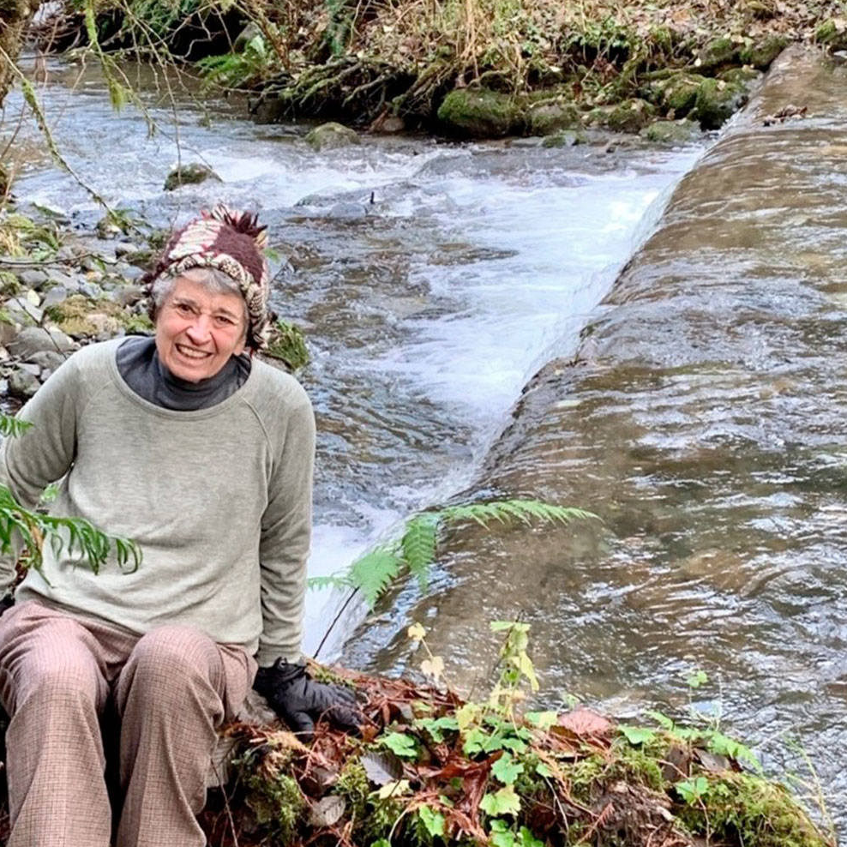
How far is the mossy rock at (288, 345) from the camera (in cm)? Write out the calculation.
Endpoints: (295, 325), (282, 366)
Physical size: about 28.0 cm
Size in pixels = sqrt((295 - 282)^2 + (366 - 325)^2) = 43 px
Focal length: about 1300 px
Depth = focal length * physical size / size in pixels = 1300 * 28.0 / 43 = 846.5 cm
